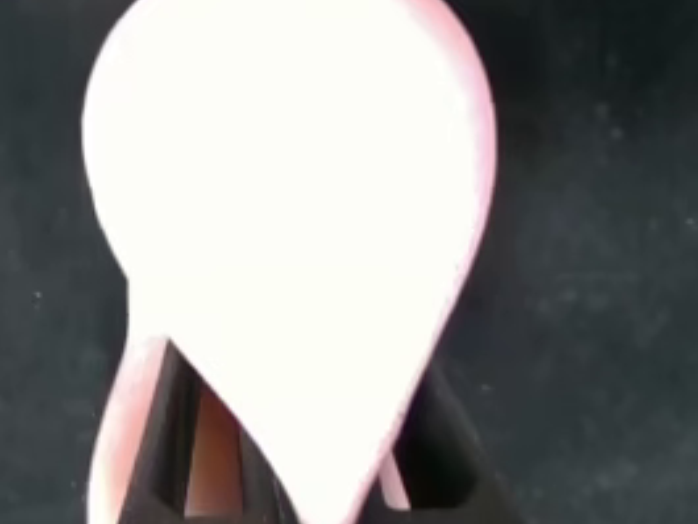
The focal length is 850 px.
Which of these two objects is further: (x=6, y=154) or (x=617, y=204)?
(x=617, y=204)

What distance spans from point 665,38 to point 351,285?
6.1 centimetres

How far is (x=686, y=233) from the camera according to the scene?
0.140 metres

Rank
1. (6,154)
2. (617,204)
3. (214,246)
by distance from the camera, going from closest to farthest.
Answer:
1. (214,246)
2. (6,154)
3. (617,204)

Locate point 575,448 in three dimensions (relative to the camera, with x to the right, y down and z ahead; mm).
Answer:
(39, 33, 157)

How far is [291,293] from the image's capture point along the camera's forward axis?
9.4 centimetres

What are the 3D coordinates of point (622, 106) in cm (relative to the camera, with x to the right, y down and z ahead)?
(3.8, -2.2, 12.8)

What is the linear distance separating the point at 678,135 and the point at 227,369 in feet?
0.256

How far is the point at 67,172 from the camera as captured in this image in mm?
118

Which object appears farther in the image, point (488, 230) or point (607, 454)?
point (607, 454)

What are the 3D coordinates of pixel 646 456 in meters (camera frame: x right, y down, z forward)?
(0.052, 0.035, 0.160)

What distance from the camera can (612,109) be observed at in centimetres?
12.8

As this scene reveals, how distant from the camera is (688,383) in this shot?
15.4cm

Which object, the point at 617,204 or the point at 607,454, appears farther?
the point at 607,454

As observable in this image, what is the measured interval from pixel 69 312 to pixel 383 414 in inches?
2.34

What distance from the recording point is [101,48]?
0.366 feet

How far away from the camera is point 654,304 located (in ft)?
0.477

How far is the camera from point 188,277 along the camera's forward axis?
0.094 meters

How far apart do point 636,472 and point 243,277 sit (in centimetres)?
9.9

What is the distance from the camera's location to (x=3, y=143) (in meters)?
0.115

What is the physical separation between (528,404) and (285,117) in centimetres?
7.6

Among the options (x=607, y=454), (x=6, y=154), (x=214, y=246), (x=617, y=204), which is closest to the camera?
(x=214, y=246)
